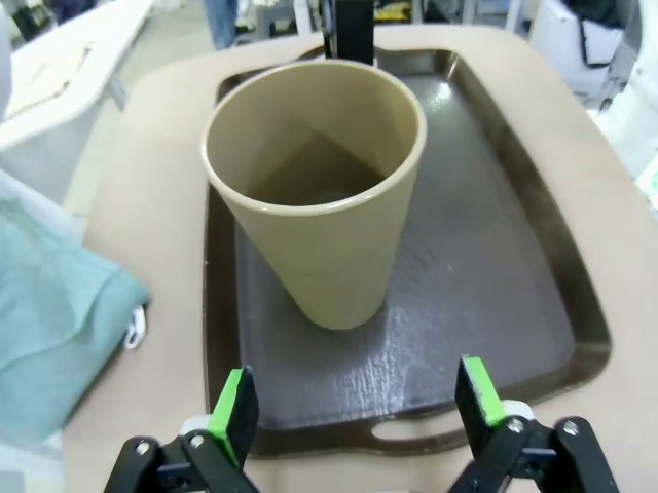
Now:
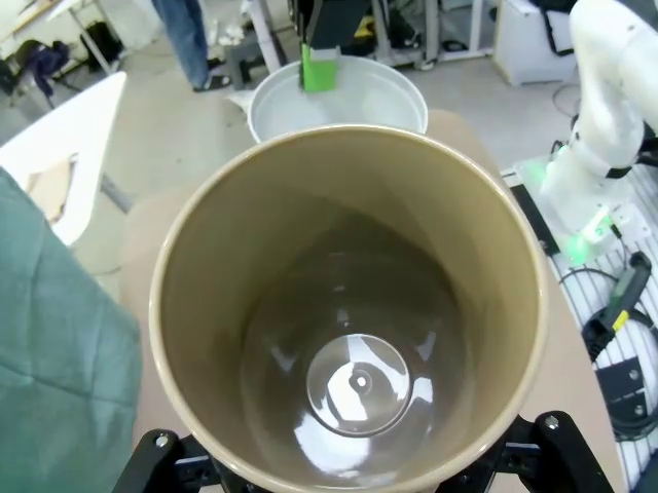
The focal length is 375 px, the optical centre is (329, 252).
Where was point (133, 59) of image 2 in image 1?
[159, 19]
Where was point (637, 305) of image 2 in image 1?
out of view
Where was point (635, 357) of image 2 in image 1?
out of view
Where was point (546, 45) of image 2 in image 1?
[578, 55]
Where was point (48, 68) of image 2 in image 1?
[74, 13]
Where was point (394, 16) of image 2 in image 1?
[431, 7]
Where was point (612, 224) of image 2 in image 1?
out of view
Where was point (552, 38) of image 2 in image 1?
[585, 48]
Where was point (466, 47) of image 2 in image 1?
hidden
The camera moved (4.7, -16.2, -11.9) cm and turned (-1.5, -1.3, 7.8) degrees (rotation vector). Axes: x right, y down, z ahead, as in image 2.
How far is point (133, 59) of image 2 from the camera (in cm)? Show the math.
Same point in image 1: (159, 19)
Lens distortion: too large to triangulate
Estimated depth ≈ 262.2 cm
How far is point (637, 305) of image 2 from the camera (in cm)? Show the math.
Same point in image 1: out of view, so can't triangulate
Estimated depth ≈ 50.1 cm
